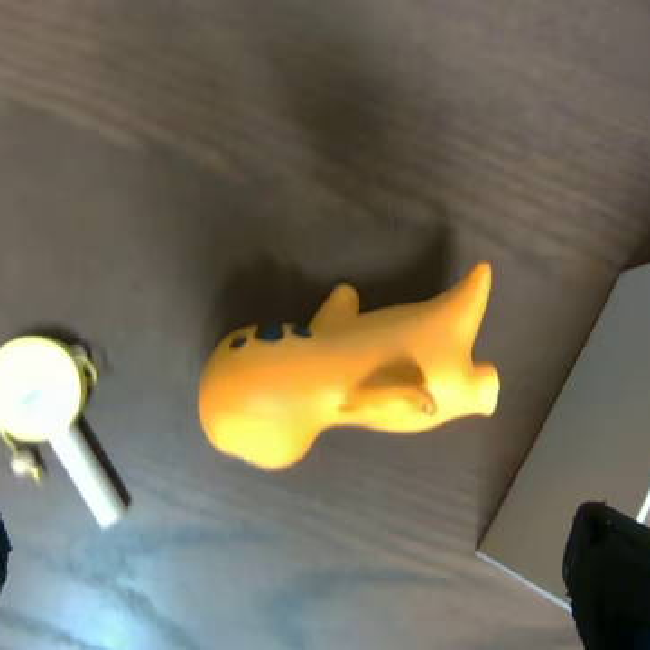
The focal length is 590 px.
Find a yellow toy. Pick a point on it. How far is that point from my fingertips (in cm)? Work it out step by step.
Where the fingertips would meet: pixel (271, 533), depth ≈ 9.5 cm
Yellow toy: pixel (374, 371), depth ≈ 25.7 cm
Ahead = object depth - fingertip depth = 25.7 - 9.5 = 16.2 cm
Right of the fingertips ≈ 4.3 cm
Down from the fingertips ≈ -1.4 cm
Straight-line distance = sqrt(ahead^2 + right^2 + down^2) = sqrt(16.2^2 + 4.3^2 + (-1.4)^2) = 16.8 cm
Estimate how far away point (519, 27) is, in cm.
35.9
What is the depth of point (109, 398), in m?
0.31
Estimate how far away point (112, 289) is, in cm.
31.3
